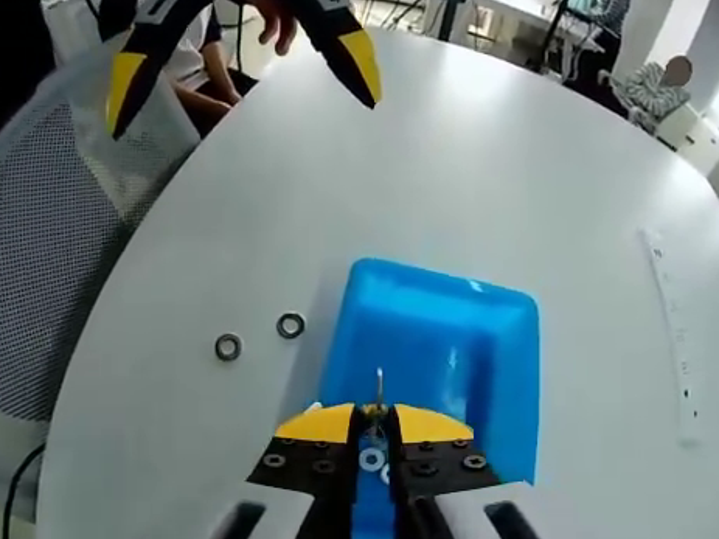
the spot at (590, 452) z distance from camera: 0.18 m
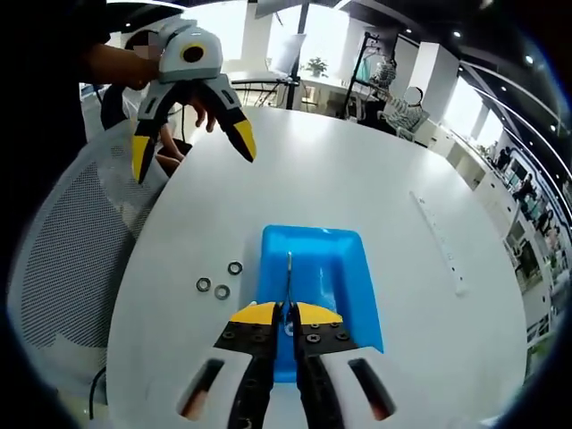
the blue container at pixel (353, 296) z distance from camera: 0.21 m
